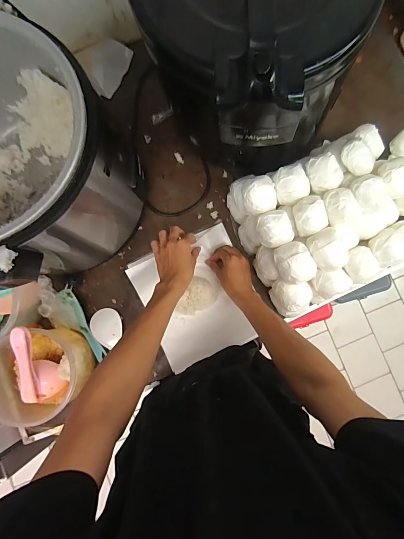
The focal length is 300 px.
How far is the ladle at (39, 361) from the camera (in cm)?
59.6
